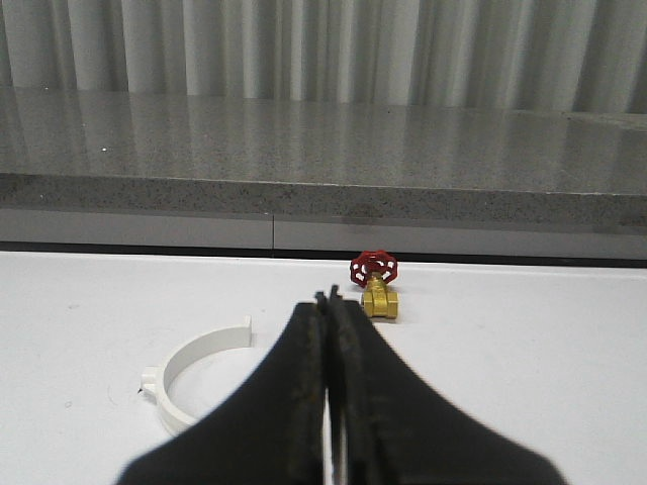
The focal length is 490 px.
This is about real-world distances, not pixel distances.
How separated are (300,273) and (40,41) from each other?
902 millimetres

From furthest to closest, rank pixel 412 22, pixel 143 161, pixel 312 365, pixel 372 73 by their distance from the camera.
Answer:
pixel 372 73, pixel 412 22, pixel 143 161, pixel 312 365

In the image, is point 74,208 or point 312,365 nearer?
point 312,365

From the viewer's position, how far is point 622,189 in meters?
0.593

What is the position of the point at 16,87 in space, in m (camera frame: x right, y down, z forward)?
(-0.682, -0.294, 1.107)

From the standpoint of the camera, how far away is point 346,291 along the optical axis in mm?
535

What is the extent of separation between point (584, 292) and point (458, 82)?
67.1 cm

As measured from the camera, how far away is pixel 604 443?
34.9cm

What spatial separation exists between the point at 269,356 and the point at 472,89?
1.134 m

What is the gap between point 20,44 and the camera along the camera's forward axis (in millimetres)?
1075

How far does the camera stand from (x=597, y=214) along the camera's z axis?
0.581 metres

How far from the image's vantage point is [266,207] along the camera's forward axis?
22.61 inches

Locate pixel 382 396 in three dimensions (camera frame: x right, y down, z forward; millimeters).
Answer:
(9, 27, 77)

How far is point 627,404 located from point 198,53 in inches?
39.34

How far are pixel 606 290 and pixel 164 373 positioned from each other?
47.2 centimetres

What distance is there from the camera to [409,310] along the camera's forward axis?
0.503 m

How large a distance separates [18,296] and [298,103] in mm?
735

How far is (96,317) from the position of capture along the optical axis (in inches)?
18.59

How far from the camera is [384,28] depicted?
1.079 meters

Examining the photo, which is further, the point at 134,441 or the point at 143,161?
the point at 143,161

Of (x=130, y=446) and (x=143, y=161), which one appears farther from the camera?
(x=143, y=161)

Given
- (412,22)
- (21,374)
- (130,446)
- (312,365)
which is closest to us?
(312,365)

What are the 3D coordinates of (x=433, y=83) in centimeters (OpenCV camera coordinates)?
(24.7, -31.1, 113.1)
